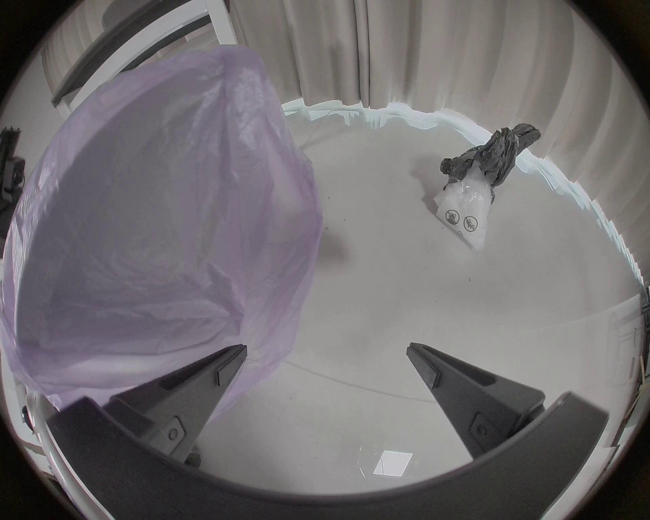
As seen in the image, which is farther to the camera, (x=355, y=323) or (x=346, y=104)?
(x=346, y=104)

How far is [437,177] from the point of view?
308 millimetres

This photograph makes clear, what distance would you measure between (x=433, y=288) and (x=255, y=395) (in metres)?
0.294

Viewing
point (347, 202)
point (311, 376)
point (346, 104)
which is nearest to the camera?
point (311, 376)

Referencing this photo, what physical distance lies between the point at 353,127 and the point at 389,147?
144 millimetres

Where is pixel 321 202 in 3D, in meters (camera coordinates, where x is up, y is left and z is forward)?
(0.111, 0.006, 0.320)

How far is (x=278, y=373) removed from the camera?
21.0 centimetres

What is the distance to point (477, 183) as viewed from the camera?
0.629 feet

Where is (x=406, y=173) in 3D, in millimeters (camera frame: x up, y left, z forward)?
(186, -172, 324)

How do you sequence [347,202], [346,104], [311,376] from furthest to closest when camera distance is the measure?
[346,104]
[347,202]
[311,376]

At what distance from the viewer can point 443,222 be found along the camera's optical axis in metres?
0.266

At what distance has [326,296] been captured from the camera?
24.7cm

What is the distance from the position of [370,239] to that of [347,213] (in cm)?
6.4

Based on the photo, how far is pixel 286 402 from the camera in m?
0.191

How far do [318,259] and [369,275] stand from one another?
0.082m

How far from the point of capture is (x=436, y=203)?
25.7 centimetres

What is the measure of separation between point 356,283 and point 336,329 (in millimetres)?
72

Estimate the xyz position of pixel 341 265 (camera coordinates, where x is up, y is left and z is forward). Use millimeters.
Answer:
(-5, -25, 264)

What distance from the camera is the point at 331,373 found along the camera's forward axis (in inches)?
7.98

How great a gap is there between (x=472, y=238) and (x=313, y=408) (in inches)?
13.21

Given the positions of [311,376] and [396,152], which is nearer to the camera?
[311,376]

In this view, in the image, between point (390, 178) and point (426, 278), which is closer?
point (426, 278)

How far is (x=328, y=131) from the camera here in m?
0.430
